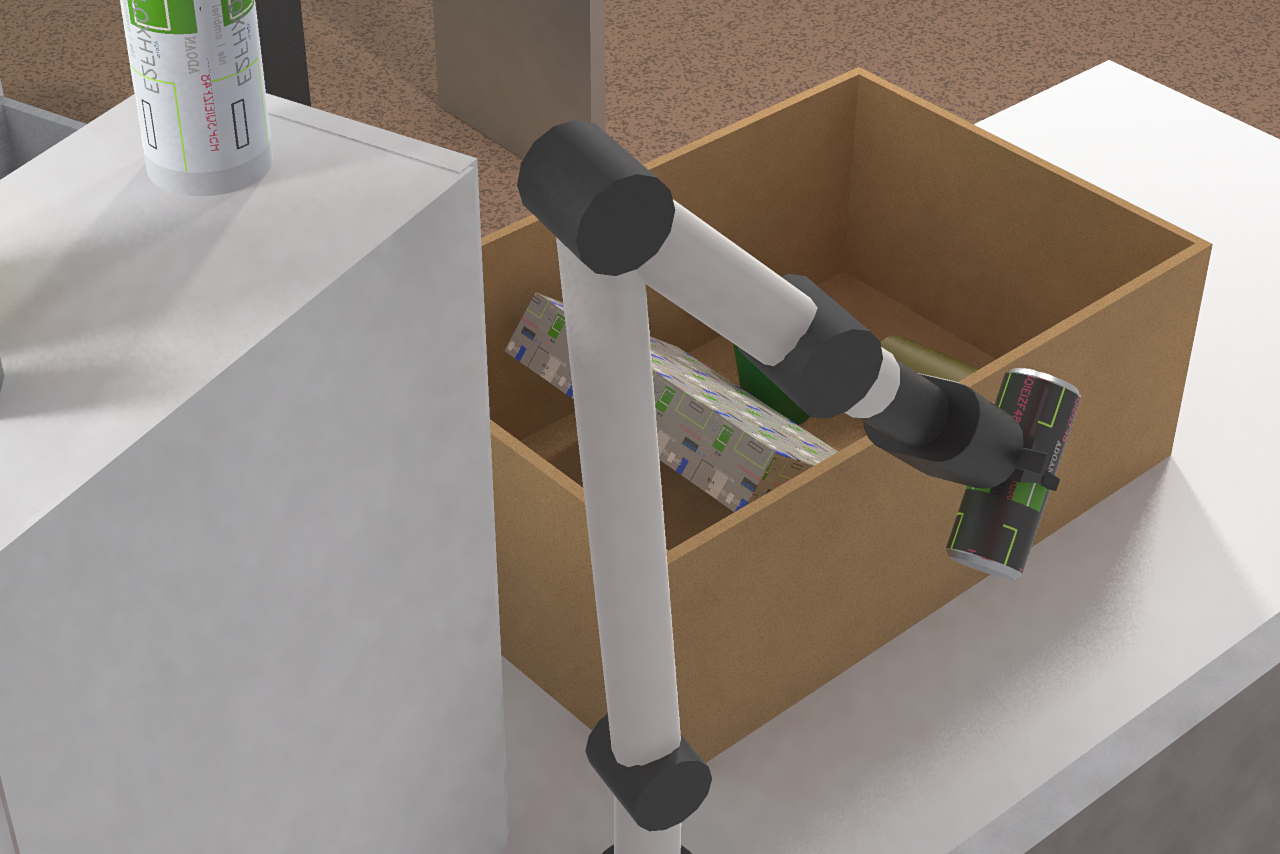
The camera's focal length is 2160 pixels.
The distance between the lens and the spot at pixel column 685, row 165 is 1.9 m.
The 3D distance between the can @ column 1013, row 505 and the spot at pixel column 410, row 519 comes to 0.4 m.
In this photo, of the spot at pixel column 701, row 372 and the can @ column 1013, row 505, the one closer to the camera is the can @ column 1013, row 505.
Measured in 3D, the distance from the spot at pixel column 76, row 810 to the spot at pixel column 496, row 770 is 0.5 m.
